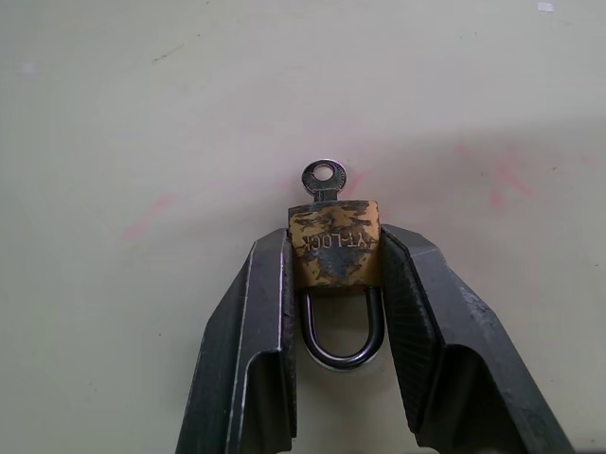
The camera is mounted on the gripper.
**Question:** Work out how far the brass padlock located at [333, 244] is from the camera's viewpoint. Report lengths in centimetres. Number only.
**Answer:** 9.0

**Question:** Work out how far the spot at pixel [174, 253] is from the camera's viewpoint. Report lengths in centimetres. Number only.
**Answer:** 10.2

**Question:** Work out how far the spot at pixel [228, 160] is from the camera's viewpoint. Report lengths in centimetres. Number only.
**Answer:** 11.4

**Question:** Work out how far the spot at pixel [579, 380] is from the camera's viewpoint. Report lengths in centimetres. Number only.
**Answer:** 8.5

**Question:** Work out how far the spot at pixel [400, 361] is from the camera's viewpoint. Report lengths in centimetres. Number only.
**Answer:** 7.5

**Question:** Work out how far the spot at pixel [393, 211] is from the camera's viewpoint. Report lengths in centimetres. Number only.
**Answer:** 10.7

